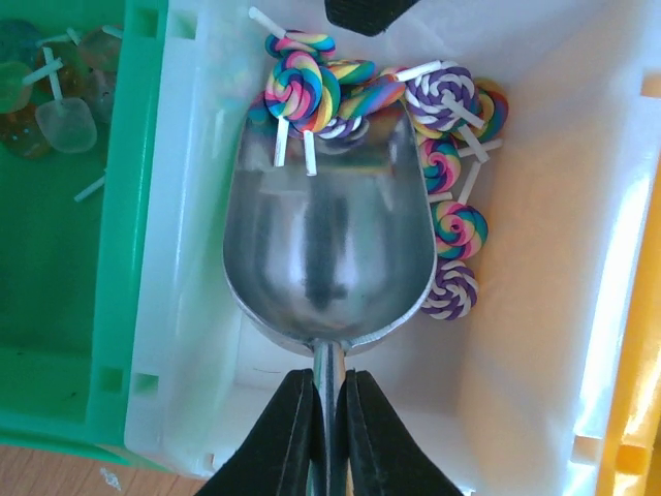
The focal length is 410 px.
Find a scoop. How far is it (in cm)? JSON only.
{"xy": [332, 252], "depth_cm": 11.8}
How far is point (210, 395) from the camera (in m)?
0.137
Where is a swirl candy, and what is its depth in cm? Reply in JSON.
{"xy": [450, 300], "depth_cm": 16.3}
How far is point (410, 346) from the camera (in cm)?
17.3
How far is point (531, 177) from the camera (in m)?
0.133
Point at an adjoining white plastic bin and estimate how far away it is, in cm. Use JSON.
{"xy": [584, 116], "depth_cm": 10.6}
